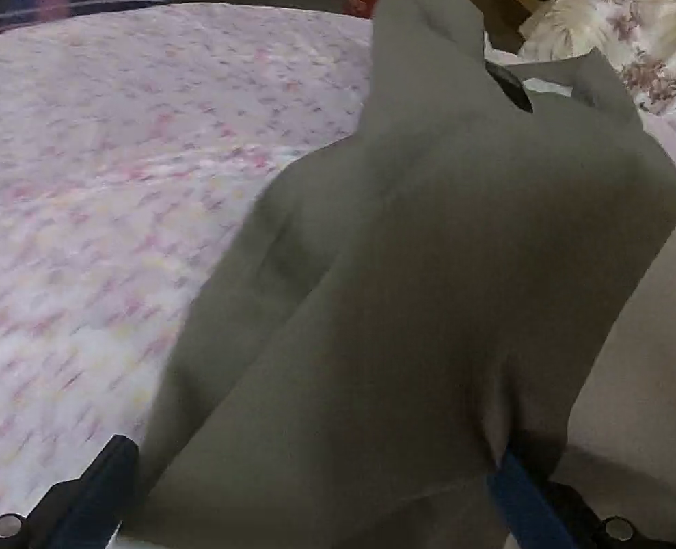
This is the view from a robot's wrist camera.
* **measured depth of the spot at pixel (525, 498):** 3.2 in
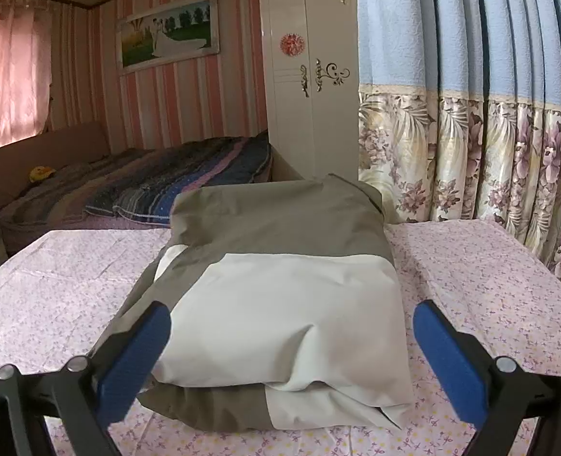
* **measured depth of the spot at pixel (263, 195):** 16.4 in
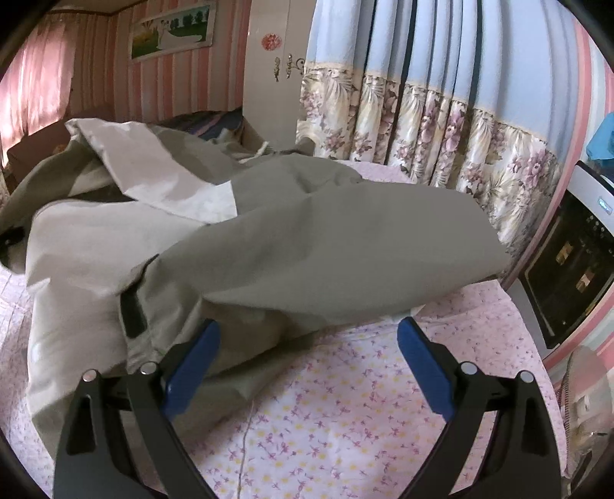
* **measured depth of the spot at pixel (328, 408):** 5.4 in
